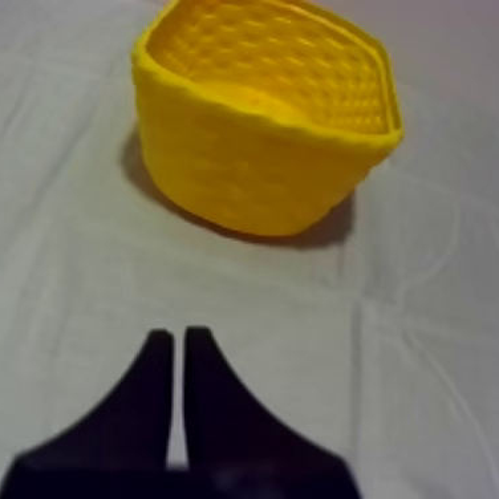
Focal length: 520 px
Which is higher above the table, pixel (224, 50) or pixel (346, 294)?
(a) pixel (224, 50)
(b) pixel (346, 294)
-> a
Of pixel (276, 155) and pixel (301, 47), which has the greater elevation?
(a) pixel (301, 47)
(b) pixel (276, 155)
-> b
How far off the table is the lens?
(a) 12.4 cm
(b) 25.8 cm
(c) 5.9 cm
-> b
